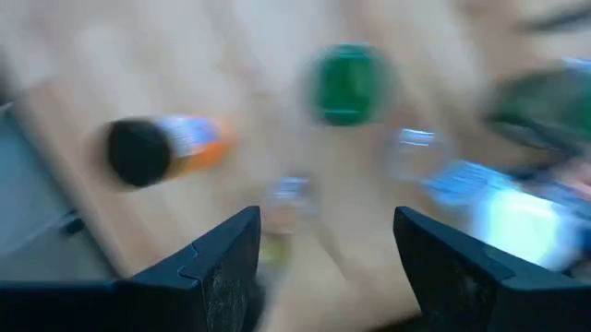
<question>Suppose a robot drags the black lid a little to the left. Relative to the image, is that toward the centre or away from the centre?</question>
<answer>away from the centre</answer>
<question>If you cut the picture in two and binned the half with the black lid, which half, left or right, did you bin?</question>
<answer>left</answer>
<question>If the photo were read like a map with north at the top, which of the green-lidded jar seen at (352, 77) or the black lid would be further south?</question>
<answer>the black lid</answer>
